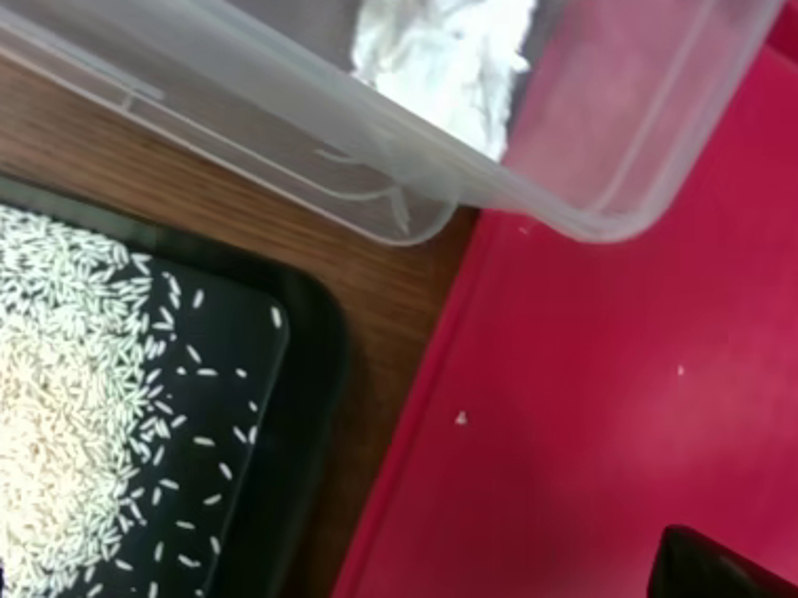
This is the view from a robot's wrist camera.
The black tray at (297, 363) is located 15 cm from the end effector's fingertips.
